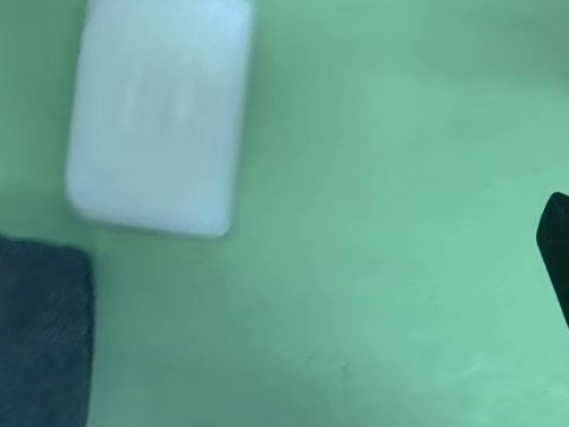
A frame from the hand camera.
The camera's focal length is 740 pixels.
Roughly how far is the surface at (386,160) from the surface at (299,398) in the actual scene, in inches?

3.7

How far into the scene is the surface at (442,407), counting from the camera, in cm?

27.7

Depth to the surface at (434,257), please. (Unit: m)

0.278

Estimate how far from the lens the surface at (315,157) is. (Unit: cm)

28.0

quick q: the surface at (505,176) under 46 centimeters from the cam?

yes

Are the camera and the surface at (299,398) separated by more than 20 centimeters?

yes

